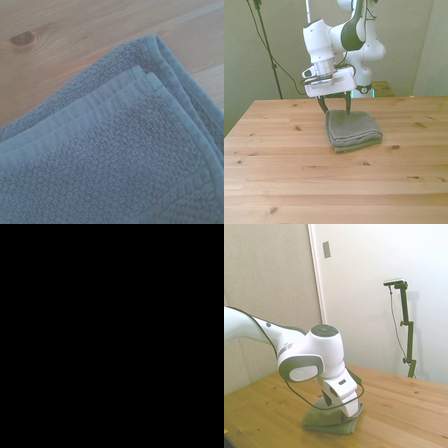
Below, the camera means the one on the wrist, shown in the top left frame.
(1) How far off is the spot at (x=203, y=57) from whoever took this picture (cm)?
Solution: ~21.0cm
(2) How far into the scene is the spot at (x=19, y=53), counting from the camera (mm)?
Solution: ~254mm
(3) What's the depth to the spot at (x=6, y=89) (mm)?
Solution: ~250mm
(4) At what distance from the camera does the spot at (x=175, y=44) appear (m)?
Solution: ~0.217m
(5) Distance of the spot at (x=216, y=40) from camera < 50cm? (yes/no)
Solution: yes
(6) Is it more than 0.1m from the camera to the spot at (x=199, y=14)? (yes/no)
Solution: yes
